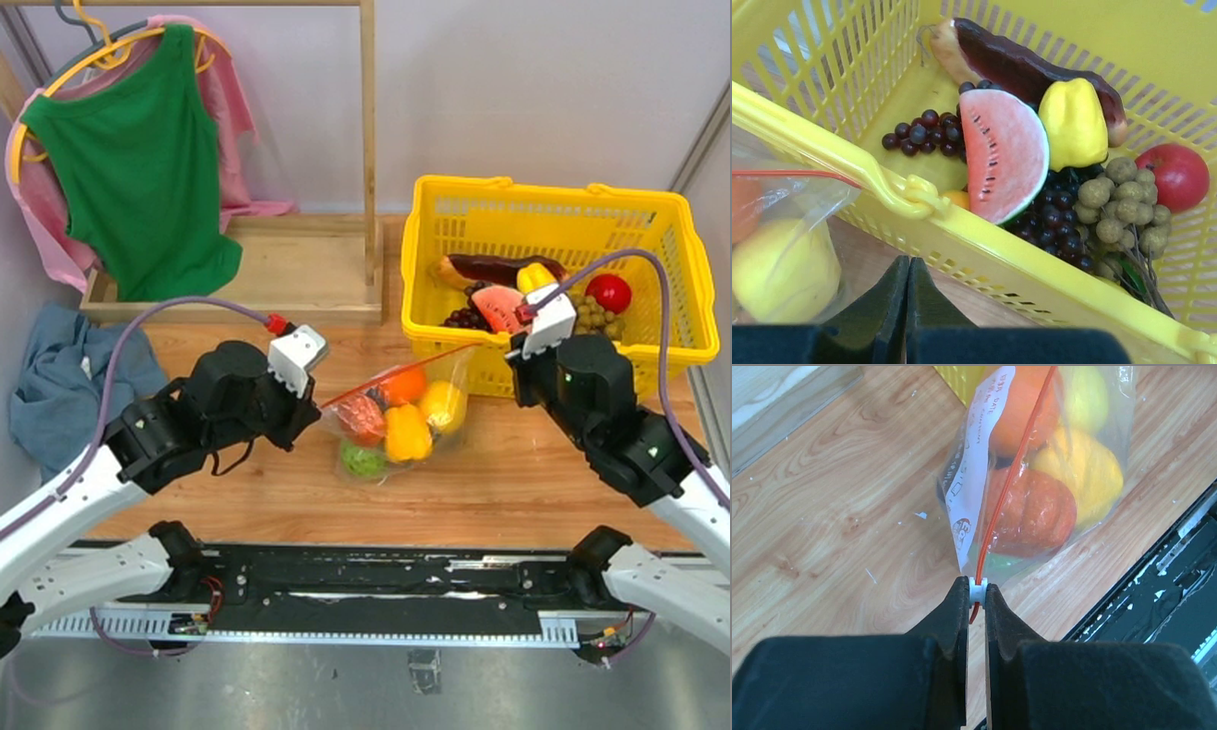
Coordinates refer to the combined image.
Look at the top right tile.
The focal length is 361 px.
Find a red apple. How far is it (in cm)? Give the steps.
Pixel: (1177, 175)
Endpoints: (1159, 144), (1195, 206)
Span in pixels = sqrt((1195 - 1159)^2 + (206 - 144)^2) = 72 px
Actual span: about 7.9 cm
Distance from the camera = focal length * actual span / span in pixels = 361 * 7.9 / 72 = 39.6 cm
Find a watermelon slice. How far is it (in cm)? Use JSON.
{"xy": [1002, 153], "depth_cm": 34.5}
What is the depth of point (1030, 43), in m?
0.40
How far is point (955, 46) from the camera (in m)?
0.41
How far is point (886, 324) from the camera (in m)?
0.08
